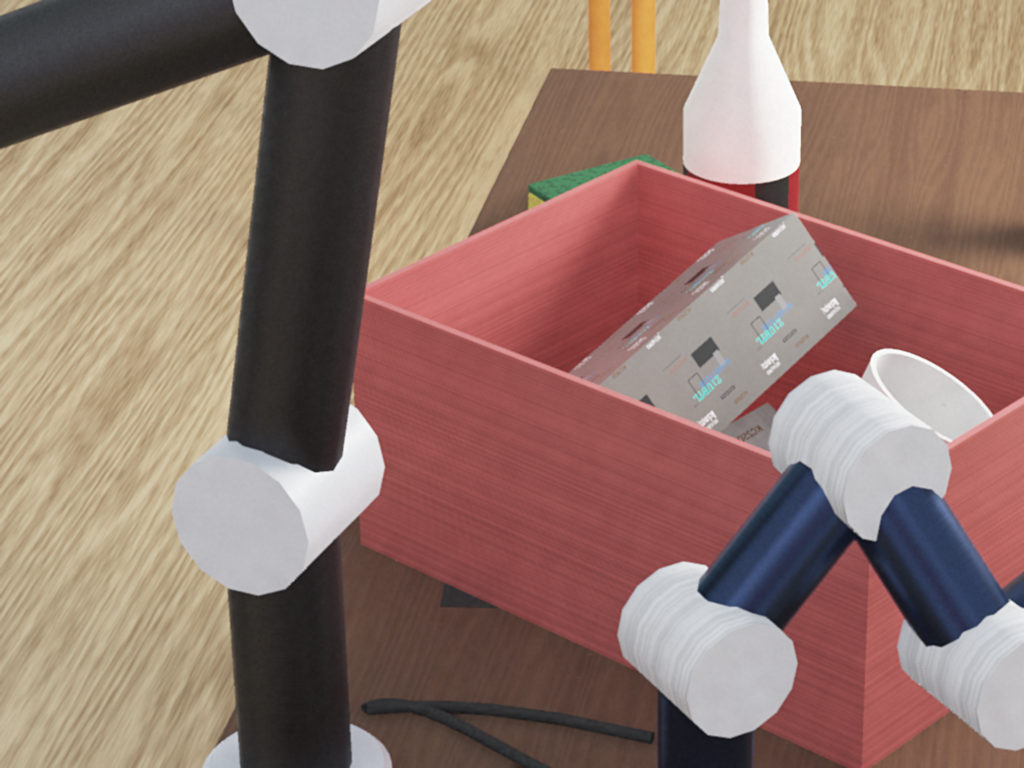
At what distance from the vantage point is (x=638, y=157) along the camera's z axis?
2.340 metres

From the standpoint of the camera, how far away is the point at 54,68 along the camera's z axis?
4.688 feet

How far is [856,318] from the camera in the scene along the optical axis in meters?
1.913

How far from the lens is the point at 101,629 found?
9.826 ft

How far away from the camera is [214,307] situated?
3629mm

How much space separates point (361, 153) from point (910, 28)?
3.053m

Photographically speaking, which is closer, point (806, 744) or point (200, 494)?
point (200, 494)

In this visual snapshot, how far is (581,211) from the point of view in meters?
1.966

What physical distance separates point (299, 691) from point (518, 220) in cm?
44.1

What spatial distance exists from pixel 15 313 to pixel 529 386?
196.6cm

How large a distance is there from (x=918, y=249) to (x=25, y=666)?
1.067 metres

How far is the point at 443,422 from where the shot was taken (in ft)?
5.951

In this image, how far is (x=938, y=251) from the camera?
2273 millimetres

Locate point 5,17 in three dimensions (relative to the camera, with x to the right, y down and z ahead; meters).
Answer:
(-0.235, -0.170, 1.451)

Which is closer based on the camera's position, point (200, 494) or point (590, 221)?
point (200, 494)

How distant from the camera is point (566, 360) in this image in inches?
78.77

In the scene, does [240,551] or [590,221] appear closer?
[240,551]

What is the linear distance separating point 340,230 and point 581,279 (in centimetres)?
54.6

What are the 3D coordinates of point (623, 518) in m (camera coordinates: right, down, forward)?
(0.062, 0.075, 1.736)

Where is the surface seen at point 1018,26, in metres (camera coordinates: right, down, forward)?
(0.714, -0.504, 4.397)

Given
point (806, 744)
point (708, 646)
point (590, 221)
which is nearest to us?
point (708, 646)

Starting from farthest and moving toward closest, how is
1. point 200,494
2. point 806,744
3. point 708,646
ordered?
point 806,744, point 200,494, point 708,646

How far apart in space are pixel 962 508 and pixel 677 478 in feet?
0.505
